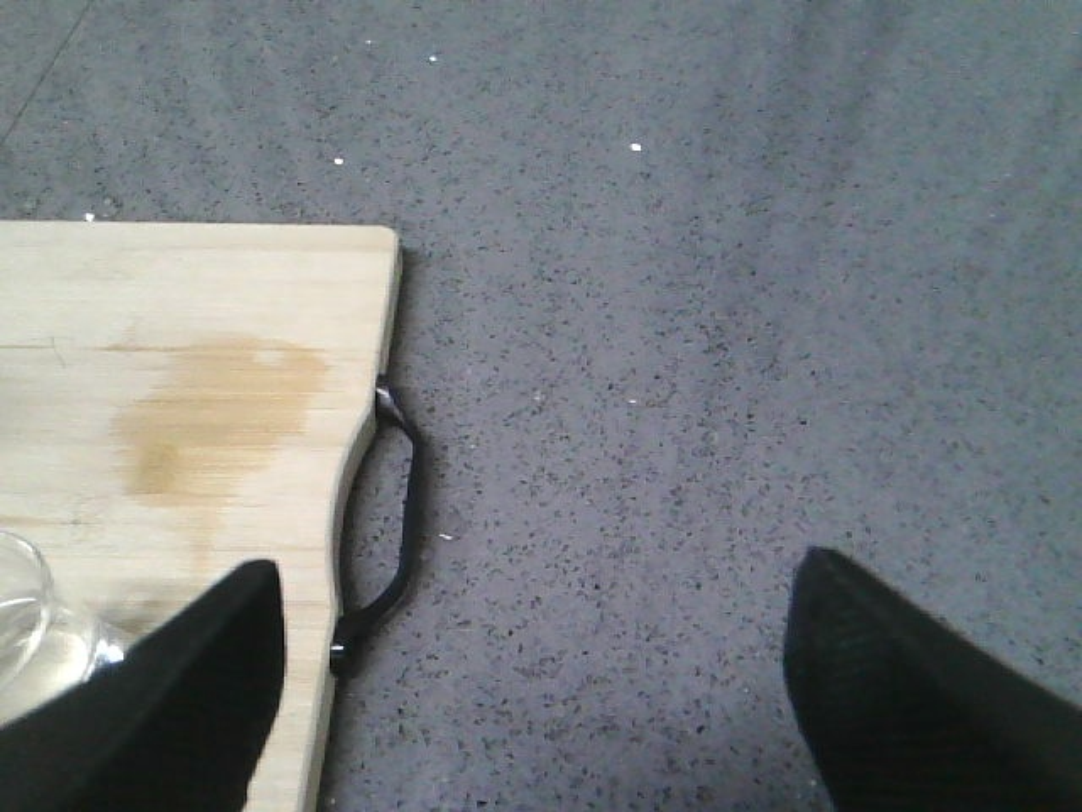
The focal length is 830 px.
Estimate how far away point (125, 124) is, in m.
0.441
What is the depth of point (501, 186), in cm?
41.5
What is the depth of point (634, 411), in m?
0.333
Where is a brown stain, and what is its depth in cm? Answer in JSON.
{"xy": [212, 423], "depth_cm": 30.7}
